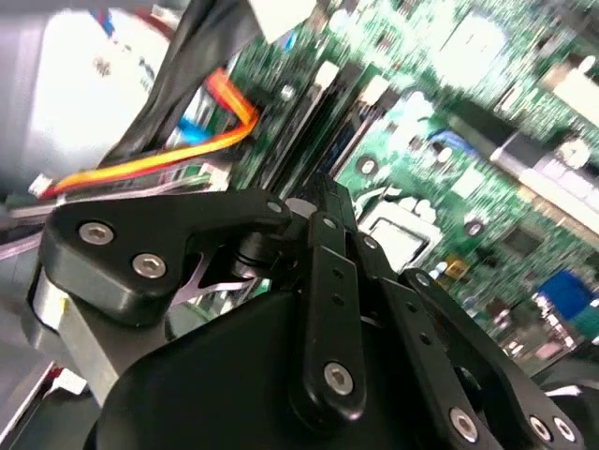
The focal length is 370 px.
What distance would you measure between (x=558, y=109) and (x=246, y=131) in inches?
5.78

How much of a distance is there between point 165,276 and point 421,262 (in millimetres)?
175

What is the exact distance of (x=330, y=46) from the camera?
0.162 m

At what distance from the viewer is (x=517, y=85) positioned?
0.554 ft

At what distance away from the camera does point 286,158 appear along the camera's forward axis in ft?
0.598

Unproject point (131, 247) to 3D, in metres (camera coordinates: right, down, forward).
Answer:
(-0.034, 0.005, 0.076)

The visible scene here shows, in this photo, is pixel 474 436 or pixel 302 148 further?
pixel 302 148

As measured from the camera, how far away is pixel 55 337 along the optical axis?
8.0 centimetres

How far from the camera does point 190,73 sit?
10.4 cm

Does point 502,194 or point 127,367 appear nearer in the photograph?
point 127,367

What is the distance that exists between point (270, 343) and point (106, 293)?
1.29 inches

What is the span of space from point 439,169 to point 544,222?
7.3 centimetres

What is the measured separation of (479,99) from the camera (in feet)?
0.566

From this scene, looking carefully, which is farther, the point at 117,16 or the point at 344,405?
the point at 117,16

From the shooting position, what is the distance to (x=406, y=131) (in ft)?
0.595

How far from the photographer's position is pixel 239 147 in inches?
6.32

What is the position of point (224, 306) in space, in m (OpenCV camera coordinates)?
(-0.046, 0.052, 0.231)

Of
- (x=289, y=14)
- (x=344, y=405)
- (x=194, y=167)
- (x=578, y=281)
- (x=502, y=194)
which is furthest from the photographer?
(x=578, y=281)

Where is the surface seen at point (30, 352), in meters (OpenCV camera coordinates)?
(-0.114, 0.056, 0.156)

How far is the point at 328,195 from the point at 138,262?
0.092 m

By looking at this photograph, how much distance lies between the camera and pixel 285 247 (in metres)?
0.116

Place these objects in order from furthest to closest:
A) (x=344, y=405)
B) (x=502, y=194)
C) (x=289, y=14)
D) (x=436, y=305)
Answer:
1. (x=502, y=194)
2. (x=436, y=305)
3. (x=289, y=14)
4. (x=344, y=405)

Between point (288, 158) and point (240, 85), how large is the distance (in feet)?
0.134
